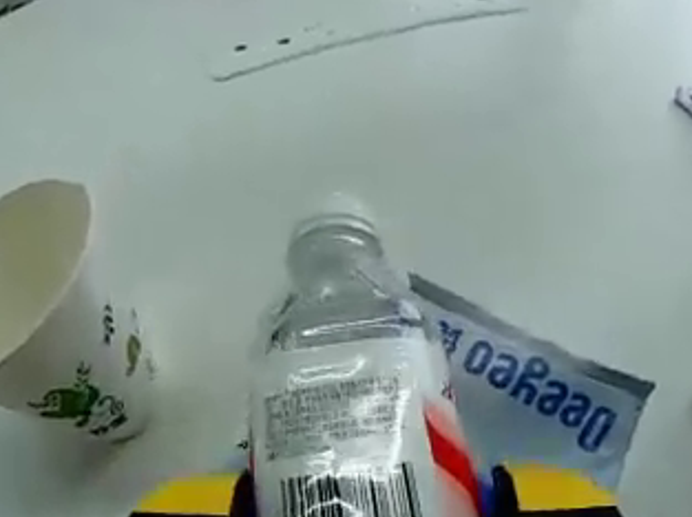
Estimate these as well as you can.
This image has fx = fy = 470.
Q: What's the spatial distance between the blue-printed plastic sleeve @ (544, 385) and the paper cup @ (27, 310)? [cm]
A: 18.3 centimetres
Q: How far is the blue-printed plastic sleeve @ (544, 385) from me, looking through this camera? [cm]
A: 14.2 centimetres
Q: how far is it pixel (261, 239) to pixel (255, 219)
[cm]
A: 1.3 centimetres
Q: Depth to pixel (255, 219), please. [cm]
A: 22.2 centimetres
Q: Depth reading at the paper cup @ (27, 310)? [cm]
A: 14.0 centimetres
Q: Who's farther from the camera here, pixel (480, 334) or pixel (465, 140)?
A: Pixel (465, 140)
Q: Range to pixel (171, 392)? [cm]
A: 17.0 centimetres
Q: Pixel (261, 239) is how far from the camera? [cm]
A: 21.4 centimetres
